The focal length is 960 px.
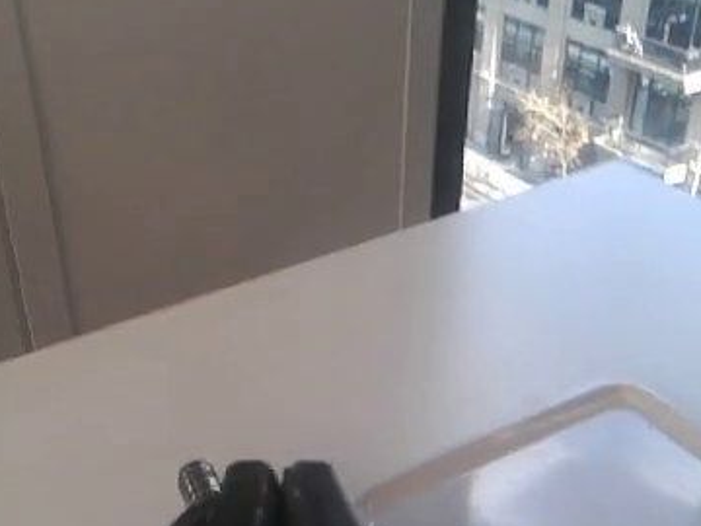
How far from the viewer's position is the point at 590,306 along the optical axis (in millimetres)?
845

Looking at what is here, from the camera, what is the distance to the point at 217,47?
1.086 metres

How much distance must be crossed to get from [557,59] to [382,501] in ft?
7.440

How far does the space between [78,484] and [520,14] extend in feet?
7.254

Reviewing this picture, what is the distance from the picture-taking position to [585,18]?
266.8cm

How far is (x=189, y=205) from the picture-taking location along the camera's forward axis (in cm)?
115.0

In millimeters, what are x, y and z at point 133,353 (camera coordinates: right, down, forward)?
(-178, 74, 772)

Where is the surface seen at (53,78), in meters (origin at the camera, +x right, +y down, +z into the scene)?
(-0.308, -0.191, 0.976)

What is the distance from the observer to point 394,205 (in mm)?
1387

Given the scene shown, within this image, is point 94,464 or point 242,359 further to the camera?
point 242,359

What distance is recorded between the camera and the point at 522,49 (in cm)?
265.9

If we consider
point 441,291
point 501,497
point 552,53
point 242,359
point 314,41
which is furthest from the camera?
point 552,53

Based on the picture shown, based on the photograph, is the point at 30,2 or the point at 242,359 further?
the point at 30,2

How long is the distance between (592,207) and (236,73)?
0.427 metres

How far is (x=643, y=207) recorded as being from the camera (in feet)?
3.356

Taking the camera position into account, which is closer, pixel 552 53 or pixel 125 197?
pixel 125 197

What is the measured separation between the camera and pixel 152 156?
1088mm

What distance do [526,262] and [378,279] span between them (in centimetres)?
14.3

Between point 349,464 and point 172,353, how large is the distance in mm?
197

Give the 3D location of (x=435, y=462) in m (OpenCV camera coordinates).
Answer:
(0.056, 0.134, 0.650)

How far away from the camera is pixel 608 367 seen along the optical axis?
29.99 inches

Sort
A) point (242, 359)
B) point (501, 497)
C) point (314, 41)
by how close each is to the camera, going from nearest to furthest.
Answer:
point (501, 497), point (242, 359), point (314, 41)

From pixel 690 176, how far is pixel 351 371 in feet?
7.806
